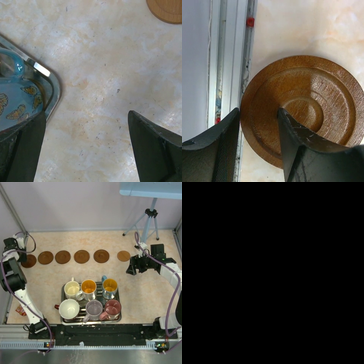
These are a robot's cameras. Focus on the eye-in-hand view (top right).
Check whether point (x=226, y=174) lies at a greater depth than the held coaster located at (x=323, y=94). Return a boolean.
False
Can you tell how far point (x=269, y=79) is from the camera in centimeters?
13.9 centimeters from the camera.
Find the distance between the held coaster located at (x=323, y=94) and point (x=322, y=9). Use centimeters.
roughly 6.9 centimeters
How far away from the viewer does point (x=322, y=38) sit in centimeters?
The depth is 13.9 centimeters.
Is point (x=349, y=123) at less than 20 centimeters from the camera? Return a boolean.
True
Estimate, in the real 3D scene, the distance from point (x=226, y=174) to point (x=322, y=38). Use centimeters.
I'd say 12.1 centimeters.
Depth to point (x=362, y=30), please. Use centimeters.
It's roughly 13.5 centimeters from the lens.
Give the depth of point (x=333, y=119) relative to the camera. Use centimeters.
14.5 centimeters or so.
